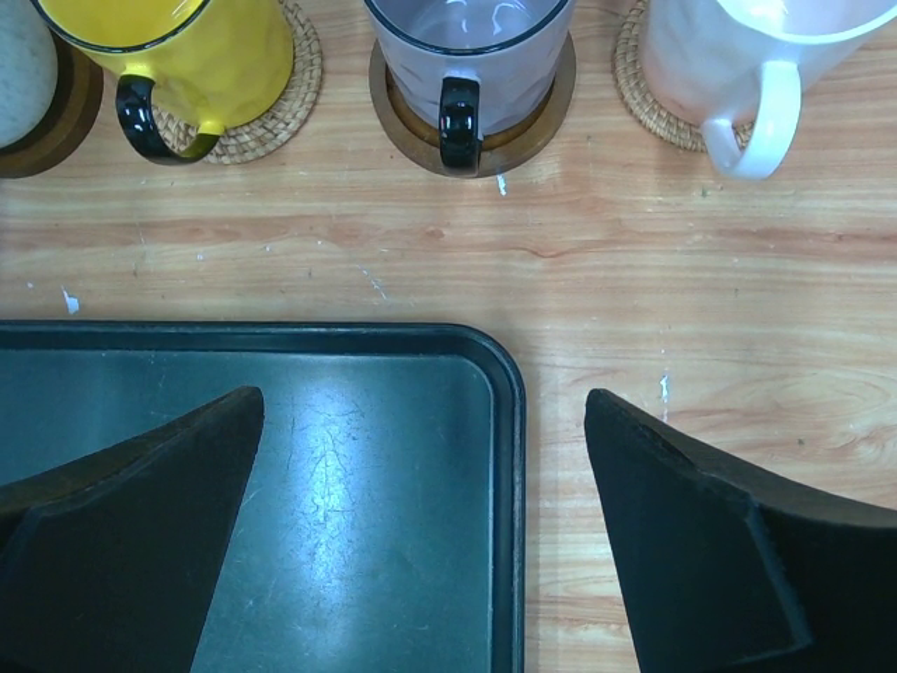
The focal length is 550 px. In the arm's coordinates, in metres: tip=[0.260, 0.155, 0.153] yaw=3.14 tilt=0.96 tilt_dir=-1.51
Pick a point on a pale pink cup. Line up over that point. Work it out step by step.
Pale pink cup: at (726, 63)
Spot straight below the gripper: (455, 395)
Offset right in the image ≈ 0.113 m
Offset up in the image ≈ 0.133 m
Image right, in the arm's axes = (cos(yaw), sin(yaw)) = (cos(3.14), sin(3.14)) = (-1.000, 0.002)
Image up, in the arm's axes = (-sin(yaw), cos(yaw)) = (-0.002, -1.000)
Move = offset right · image right + offset up · image up = 0.113 · (-1.000, 0.002) + 0.133 · (-0.002, -1.000) = (-0.113, -0.133) m
Target = tip + move = (0.260, 0.155) + (-0.113, -0.133) = (0.147, 0.022) m
Distance to move = √((-0.113)² + (-0.133)²) = 0.175 m
Lined up already (within 0.02 m)? 0.175 ≥ 0.02, so no
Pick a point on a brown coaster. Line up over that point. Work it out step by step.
Brown coaster: at (515, 146)
Spot straight below the gripper: (455, 395)
Offset right in the image ≈ 0.032 m
Offset up in the image ≈ 0.128 m
Image right, in the arm's axes = (cos(yaw), sin(yaw)) = (cos(3.14), sin(3.14)) = (-1.000, 0.002)
Image up, in the arm's axes = (-sin(yaw), cos(yaw)) = (-0.002, -1.000)
Move = offset right · image right + offset up · image up = 0.032 · (-1.000, 0.002) + 0.128 · (-0.002, -1.000) = (-0.032, -0.128) m
Target = tip + move = (0.260, 0.155) + (-0.032, -0.128) = (0.228, 0.027) m
Distance to move = √((-0.032)² + (-0.128)²) = 0.132 m
Lined up already (within 0.02 m)? 0.132 ≥ 0.02, so no
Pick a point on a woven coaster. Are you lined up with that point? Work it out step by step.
Woven coaster: at (244, 143)
Spot straight below the gripper: (455, 395)
Offset right in the image ≈ -0.117 m
Offset up in the image ≈ 0.138 m
Image right, in the arm's axes = (cos(yaw), sin(yaw)) = (cos(3.14), sin(3.14)) = (-1.000, 0.002)
Image up, in the arm's axes = (-sin(yaw), cos(yaw)) = (-0.002, -1.000)
Move = offset right · image right + offset up · image up = -0.117 · (-1.000, 0.002) + 0.138 · (-0.002, -1.000) = (0.117, -0.138) m
Target = tip + move = (0.260, 0.155) + (0.117, -0.138) = (0.377, 0.017) m
Distance to move = √(0.117² + (-0.138)²) = 0.181 m
Lined up (within 0.02 m)? 0.181 ≥ 0.02, so no
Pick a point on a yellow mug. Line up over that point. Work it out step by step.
Yellow mug: at (206, 59)
Spot straight below the gripper: (455, 395)
Offset right in the image ≈ -0.103 m
Offset up in the image ≈ 0.145 m
Image right, in the arm's axes = (cos(yaw), sin(yaw)) = (cos(3.14), sin(3.14)) = (-1.000, 0.002)
Image up, in the arm's axes = (-sin(yaw), cos(yaw)) = (-0.002, -1.000)
Move = offset right · image right + offset up · image up = -0.103 · (-1.000, 0.002) + 0.145 · (-0.002, -1.000) = (0.103, -0.145) m
Target = tip + move = (0.260, 0.155) + (0.103, -0.145) = (0.363, 0.010) m
Distance to move = √(0.103² + (-0.145)²) = 0.178 m
Lined up already (within 0.02 m)? 0.178 ≥ 0.02, so no
